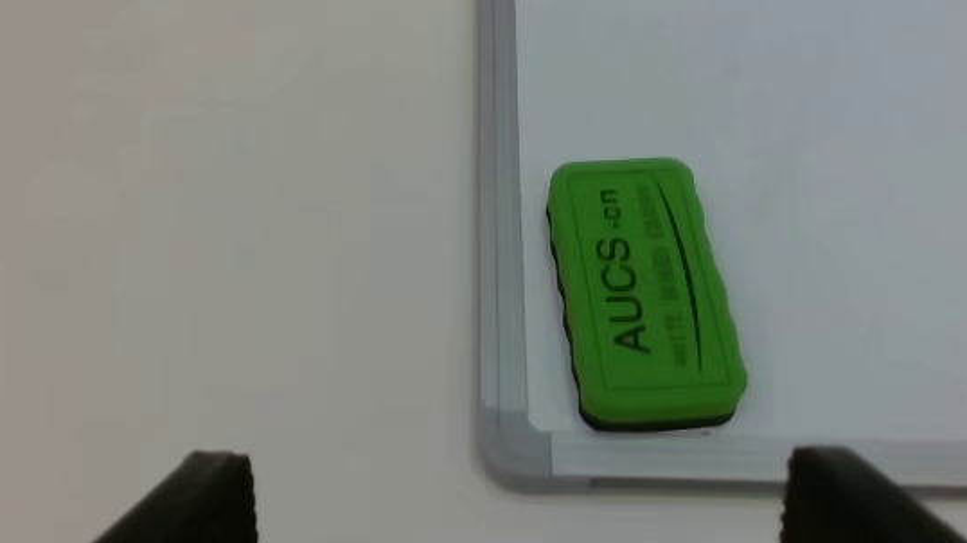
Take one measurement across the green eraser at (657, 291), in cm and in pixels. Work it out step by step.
Actual span ~ 5.7 cm
Endpoints: (562, 309), (722, 280)
Span in the image = sqrt((722 - 562)**2 + (309 - 280)**2) = 163 px
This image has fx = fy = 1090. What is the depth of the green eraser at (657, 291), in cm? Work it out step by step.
Depth = focal length * actual span / span in the image = 1090 * 5.7 / 163 = 38.1 cm
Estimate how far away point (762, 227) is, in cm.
42.7
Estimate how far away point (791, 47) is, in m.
0.482
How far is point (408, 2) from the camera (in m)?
0.485
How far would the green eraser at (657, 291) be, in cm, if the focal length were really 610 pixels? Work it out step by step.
Depth = focal length * actual span / span in the image = 610 * 5.7 / 163 = 21.3 cm
